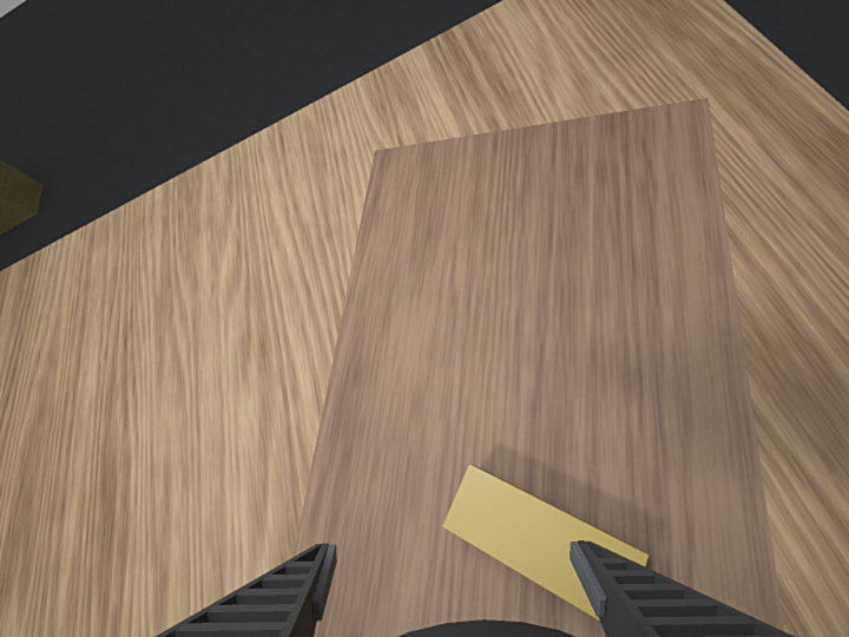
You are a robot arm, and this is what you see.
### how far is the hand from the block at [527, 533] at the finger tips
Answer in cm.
Estimated at 13.0 cm.

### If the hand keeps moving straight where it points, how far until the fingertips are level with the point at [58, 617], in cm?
Around 19.6 cm forward.

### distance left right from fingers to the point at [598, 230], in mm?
125 mm right or so.

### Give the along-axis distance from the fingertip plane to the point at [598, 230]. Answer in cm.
21.9 cm from the fingertips.

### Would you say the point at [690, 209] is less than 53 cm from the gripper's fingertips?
yes

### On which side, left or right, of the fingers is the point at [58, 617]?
Left.

